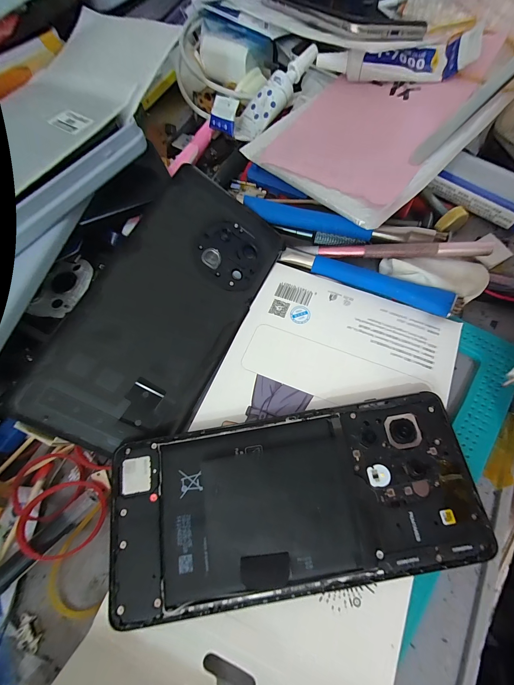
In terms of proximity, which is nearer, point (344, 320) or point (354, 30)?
point (344, 320)

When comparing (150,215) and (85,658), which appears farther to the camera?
(150,215)

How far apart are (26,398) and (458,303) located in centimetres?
22.5

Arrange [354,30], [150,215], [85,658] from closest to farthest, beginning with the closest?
[85,658] → [150,215] → [354,30]

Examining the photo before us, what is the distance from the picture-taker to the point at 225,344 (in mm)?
156

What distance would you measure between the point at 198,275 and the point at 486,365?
0.556 ft

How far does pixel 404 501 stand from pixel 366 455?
0.024 meters

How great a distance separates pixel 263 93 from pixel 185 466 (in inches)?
10.16

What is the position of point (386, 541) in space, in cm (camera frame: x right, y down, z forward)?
(5.5, 8.5, 10.0)

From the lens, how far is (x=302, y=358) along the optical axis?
148 millimetres

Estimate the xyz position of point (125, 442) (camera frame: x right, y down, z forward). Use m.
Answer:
(-0.065, 0.051, 0.131)

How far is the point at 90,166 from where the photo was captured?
163 mm

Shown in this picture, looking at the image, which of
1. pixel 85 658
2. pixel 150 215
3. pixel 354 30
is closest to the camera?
pixel 85 658

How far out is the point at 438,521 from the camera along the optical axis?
102mm

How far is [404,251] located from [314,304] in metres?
0.064

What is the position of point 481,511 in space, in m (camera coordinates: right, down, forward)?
(0.098, 0.074, 0.103)

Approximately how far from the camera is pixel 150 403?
14.0cm

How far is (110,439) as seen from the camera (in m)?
0.132

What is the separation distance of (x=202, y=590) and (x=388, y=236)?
21.0 cm

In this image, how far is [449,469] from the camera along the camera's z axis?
11.1cm

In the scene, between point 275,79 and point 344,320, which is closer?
point 344,320

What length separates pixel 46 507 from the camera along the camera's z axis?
129 mm

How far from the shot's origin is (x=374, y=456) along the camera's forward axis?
4.54 inches
